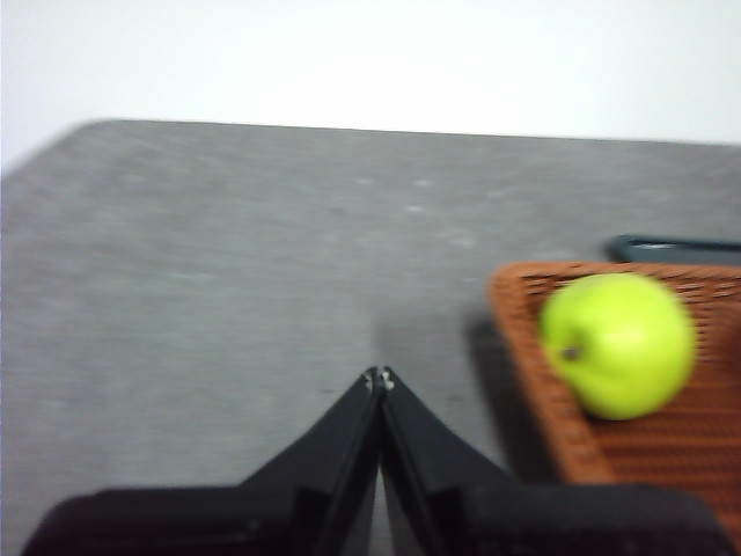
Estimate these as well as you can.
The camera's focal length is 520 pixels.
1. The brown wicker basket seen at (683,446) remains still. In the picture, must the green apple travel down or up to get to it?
down
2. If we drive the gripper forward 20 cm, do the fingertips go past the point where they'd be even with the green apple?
yes
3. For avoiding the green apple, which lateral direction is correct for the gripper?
left
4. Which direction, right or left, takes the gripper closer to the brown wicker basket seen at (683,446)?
right
